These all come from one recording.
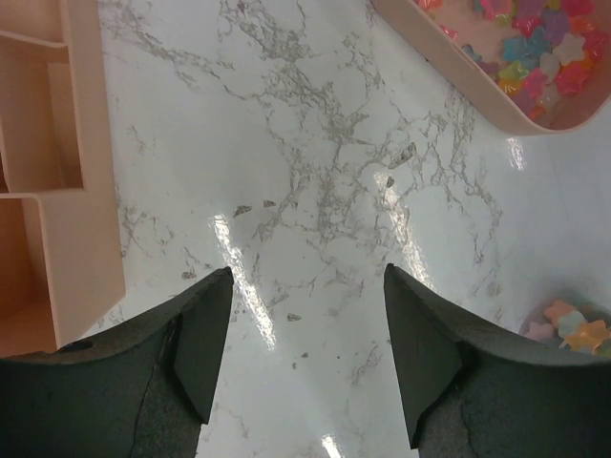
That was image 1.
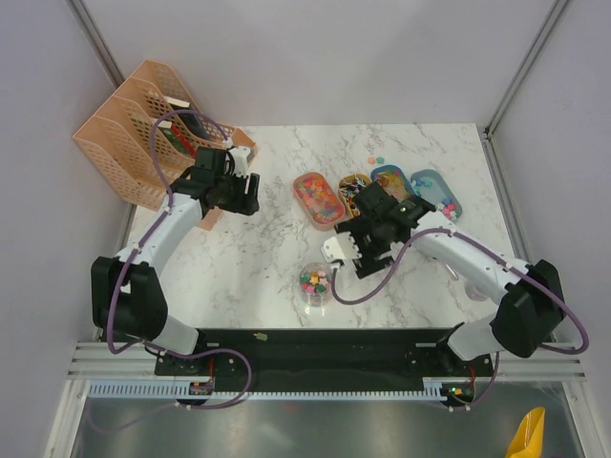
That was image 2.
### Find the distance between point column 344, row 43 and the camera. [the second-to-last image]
26.2 centimetres

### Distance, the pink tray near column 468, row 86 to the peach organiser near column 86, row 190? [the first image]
25.6 centimetres

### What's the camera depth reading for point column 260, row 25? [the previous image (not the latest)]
25.4 centimetres

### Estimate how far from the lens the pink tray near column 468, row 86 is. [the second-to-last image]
25.7 centimetres

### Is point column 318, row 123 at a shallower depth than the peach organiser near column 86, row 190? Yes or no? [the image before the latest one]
no

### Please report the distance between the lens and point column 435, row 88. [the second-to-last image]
27.5 centimetres

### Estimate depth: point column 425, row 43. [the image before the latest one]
24.7 centimetres

